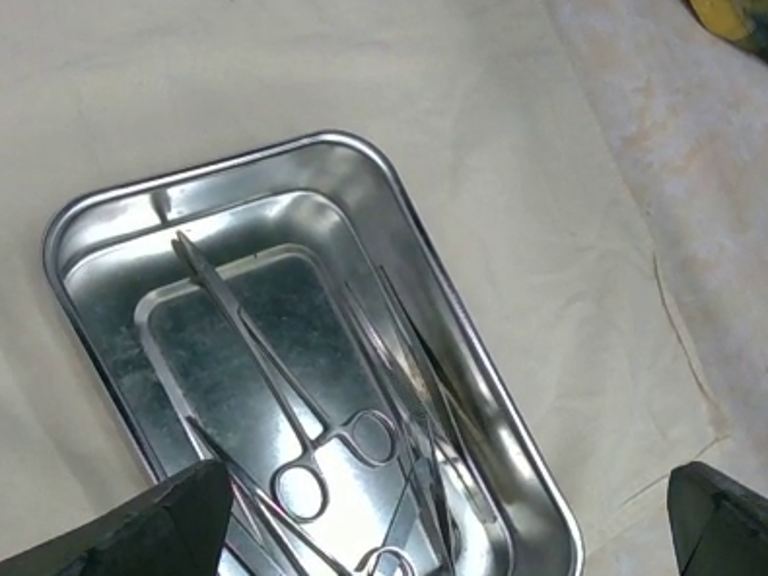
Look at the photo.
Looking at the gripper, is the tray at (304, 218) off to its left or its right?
That's left.
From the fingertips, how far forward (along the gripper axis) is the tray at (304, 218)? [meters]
Estimated 0.220 meters.
